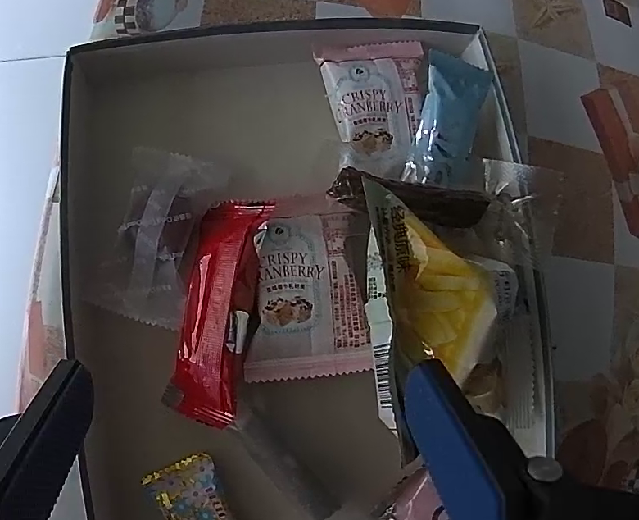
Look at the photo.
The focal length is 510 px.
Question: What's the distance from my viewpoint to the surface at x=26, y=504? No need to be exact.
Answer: 0.07 metres, roughly.

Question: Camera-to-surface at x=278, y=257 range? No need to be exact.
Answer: I'd say 0.21 metres.

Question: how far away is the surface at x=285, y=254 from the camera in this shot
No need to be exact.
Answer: 0.21 metres.

